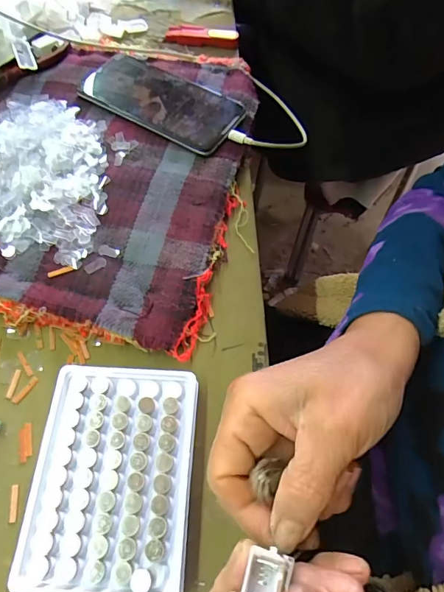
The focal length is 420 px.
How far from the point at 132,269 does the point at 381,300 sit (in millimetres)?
184

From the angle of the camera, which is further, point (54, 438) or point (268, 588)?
point (54, 438)

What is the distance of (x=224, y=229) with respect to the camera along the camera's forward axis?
354 mm

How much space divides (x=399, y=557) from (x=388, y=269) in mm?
215

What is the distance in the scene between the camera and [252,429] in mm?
195

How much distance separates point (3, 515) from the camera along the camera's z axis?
256 millimetres

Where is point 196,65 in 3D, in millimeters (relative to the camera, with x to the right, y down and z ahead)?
(-28, -250, 450)

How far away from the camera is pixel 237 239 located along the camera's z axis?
0.355 m

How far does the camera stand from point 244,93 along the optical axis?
426 millimetres

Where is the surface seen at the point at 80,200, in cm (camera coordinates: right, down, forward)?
(-12.1, -8.2, 35.3)

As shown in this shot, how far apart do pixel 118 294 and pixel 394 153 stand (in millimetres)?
576

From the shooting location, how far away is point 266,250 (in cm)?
123.8

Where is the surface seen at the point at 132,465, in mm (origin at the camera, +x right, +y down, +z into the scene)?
(-55, 104, 252)

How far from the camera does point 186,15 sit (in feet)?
1.739

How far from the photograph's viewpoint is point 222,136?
1.272 ft

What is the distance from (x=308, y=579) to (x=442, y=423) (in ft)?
0.414

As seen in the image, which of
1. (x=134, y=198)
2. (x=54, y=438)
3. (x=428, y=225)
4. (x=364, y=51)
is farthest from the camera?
(x=364, y=51)

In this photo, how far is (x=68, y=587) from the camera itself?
22.6cm

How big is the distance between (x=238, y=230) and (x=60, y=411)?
20.0 cm

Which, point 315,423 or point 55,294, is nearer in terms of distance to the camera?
point 315,423

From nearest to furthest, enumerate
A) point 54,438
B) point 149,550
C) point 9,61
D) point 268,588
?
point 268,588, point 149,550, point 54,438, point 9,61

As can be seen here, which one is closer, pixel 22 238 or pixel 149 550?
pixel 149 550

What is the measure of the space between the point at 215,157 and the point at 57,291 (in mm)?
186
